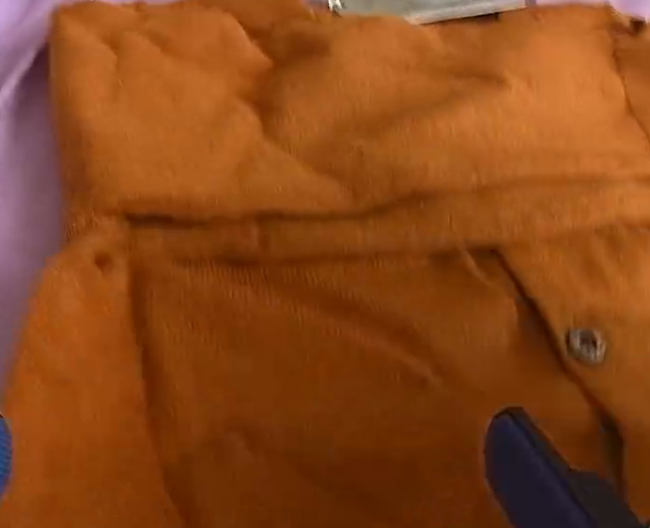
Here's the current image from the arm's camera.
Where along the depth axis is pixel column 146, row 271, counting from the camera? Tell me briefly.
Roughly 15.3 cm from the viewpoint.
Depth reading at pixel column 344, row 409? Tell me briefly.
Looks like 14.1 cm.
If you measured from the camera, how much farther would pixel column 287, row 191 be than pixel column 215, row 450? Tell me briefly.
Something like 4.2 cm.
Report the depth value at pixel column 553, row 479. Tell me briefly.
About 8.8 cm.
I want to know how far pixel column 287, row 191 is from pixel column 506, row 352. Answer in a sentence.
It comes to 8.0 cm.
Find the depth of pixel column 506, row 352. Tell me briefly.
Approximately 15.6 cm.
